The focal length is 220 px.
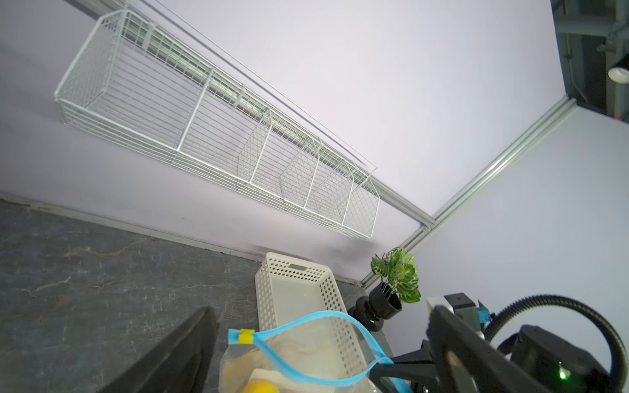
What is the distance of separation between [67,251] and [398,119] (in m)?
0.743

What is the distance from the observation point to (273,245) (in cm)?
71.2

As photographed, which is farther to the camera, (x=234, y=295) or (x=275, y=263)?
(x=275, y=263)

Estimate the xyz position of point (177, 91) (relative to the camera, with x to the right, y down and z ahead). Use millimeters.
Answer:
(-255, -175, 402)

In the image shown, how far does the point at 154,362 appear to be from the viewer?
0.198ft

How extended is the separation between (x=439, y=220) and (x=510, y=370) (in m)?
0.913

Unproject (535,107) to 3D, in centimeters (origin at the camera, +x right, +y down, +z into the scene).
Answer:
(69.4, -25.9, 70.2)

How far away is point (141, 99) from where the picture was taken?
1.291 feet

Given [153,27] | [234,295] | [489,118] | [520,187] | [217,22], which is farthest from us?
[520,187]

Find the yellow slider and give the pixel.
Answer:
(245, 336)

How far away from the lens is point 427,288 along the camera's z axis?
83.6cm

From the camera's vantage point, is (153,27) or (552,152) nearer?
(153,27)

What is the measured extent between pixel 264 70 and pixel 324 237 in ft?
1.695

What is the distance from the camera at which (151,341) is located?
38.6 centimetres

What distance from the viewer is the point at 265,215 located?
2.086 ft

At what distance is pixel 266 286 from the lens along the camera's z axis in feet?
1.814

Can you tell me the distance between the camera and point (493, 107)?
2.129 feet

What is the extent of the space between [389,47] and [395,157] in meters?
0.272
